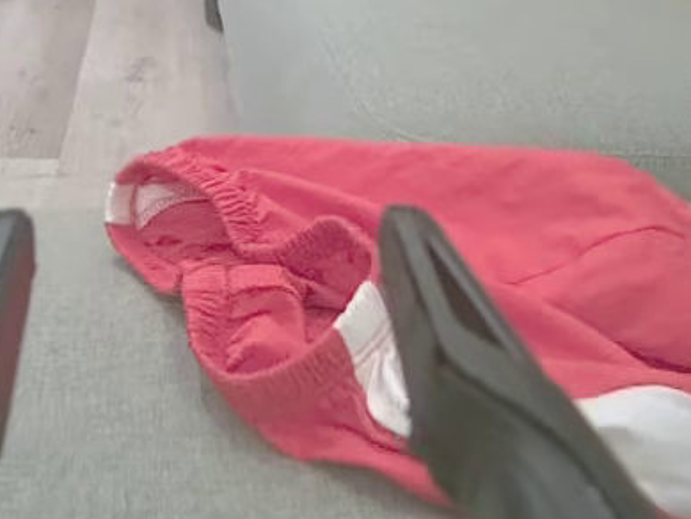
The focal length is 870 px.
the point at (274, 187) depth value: 358 mm.
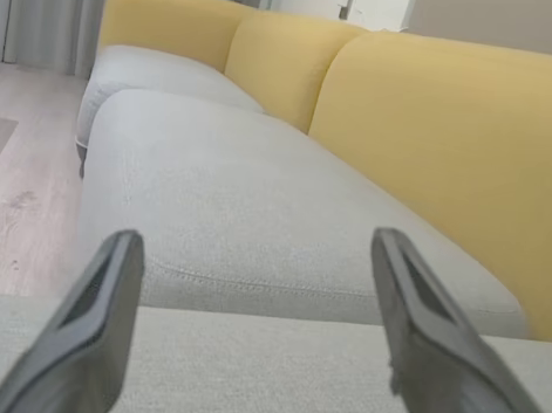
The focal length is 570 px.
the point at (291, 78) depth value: 1894 mm.
